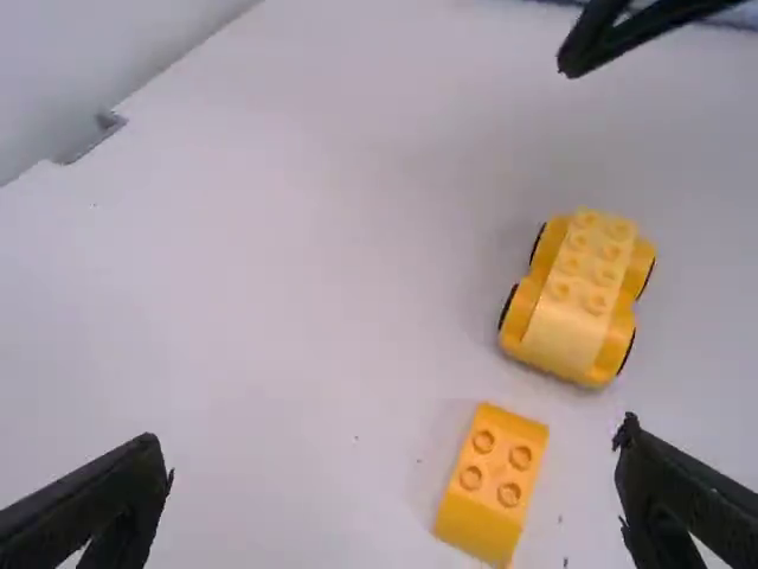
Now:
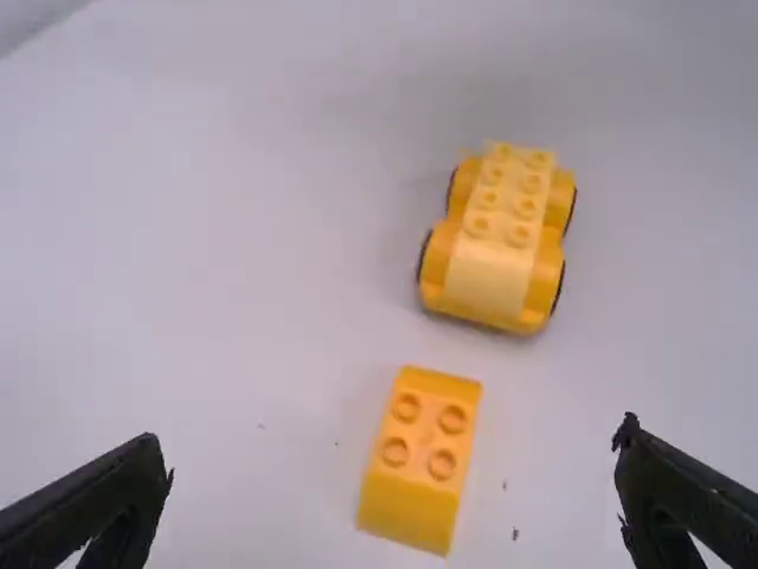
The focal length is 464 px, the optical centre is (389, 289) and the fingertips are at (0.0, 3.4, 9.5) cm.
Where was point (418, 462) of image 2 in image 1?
[489, 489]
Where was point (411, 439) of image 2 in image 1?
[485, 468]
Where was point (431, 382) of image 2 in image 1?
[505, 421]
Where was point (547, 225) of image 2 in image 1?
[623, 293]
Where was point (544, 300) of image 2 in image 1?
[613, 361]
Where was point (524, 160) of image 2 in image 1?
[607, 231]
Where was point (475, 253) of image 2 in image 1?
[554, 313]
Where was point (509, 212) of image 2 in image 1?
[589, 279]
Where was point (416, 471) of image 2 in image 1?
[487, 496]
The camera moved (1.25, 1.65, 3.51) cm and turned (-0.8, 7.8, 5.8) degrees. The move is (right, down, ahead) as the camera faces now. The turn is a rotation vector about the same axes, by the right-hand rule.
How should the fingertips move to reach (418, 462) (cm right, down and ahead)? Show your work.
Match in image 1: (489, 489)
Lens distortion: small
Corrected for the turn = (489, 489) rotated by (0.8, -7.8, -5.8) degrees = (443, 469)
Parallax in x = 443 - 418 = 25 px
Pixels from centre = 443 - 389 = 54 px
Depth = (focal length * move right - pixels from centre * move ahead) / parallax = (464 * 1.25 - 54 * 3.51) / 25 = (580 - 189.54) / 25 = 390.46 / 25 = 15.6 cm
Right of the camera = (x - centre x) * depth / focal length = (418 - 389) * 15.6 / 464 = 1.0 cm
Down from the camera = (y - centre y) * depth / focal length = (462 - 289) * 15.6 / 464 = 5.8 cm
From the fingertips = (right, down, depth) - fingertips = (1.0, 5.8, 15.6) - (0.0, 3.4, 9.5) = (1.0, 2.4, 6.1) cm
Between the fingers? no
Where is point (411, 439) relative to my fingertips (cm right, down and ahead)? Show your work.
Match in image 1: (485, 468)
Lens distortion: small
Corrected for the turn = (485, 468) rotated by (0.8, -7.8, -5.8) degrees = (437, 450)
Parallax in x = 437 - 411 = 26 px
Pixels from centre = 437 - 389 = 48 px
Depth = (focal length * move right - pixels from centre * move ahead) / parallax = (464 * 1.25 - 48 * 3.51) / 26 = (580 - 168.48) / 26 = 411.52 / 26 = 15.8 cm
Right of the camera = (x - centre x) * depth / focal length = (411 - 389) * 15.8 / 464 = 0.7 cm
Down from the camera = (y - centre y) * depth / focal length = (439 - 289) * 15.8 / 464 = 5.1 cm
From the fingertips = (right, down, depth) - fingertips = (0.7, 5.1, 15.8) - (0.0, 3.4, 9.5) = (0.7, 1.7, 6.3) cm
Between the fingers? no
